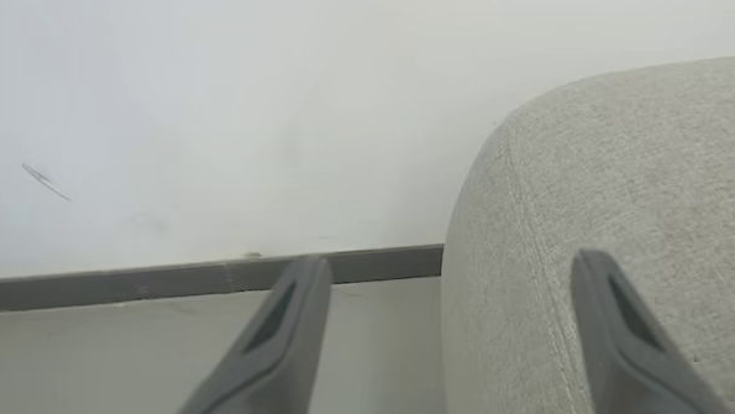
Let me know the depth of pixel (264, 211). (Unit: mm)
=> 724 millimeters
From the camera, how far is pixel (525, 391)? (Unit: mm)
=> 215 millimeters
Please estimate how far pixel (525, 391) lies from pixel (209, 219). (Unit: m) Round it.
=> 0.57 meters
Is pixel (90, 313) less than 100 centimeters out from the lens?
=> yes
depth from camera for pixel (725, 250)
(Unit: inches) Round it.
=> 8 inches
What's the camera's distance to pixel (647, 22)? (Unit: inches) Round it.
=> 23 inches
